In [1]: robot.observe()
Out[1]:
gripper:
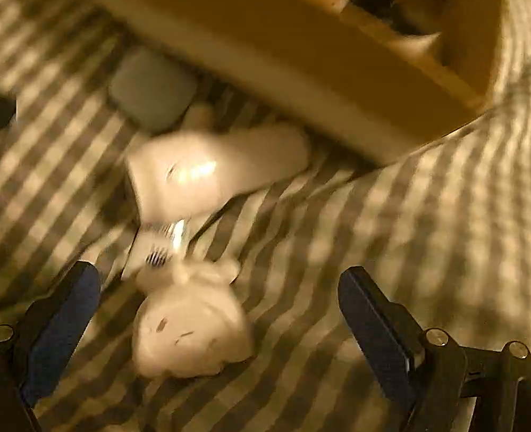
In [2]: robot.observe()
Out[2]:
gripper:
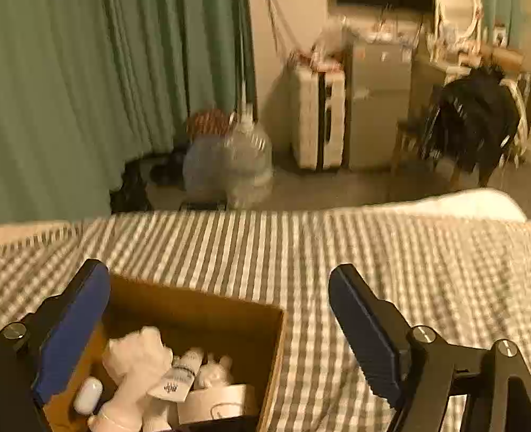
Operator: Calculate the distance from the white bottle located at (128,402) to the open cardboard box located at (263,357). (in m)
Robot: 0.157 m
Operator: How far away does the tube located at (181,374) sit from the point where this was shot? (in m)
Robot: 0.275 m
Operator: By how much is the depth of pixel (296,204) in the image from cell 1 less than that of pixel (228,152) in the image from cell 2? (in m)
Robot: 1.427 m
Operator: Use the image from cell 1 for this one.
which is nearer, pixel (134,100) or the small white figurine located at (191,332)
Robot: the small white figurine located at (191,332)
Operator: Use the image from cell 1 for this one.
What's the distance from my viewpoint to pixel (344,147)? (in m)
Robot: 0.169 m
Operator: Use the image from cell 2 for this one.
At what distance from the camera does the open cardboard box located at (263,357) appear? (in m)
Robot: 0.346 m
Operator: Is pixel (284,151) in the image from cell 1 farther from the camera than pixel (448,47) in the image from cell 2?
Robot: no
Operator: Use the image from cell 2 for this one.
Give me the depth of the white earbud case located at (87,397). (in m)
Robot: 0.263 m
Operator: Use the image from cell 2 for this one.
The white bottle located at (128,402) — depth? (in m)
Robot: 0.242 m
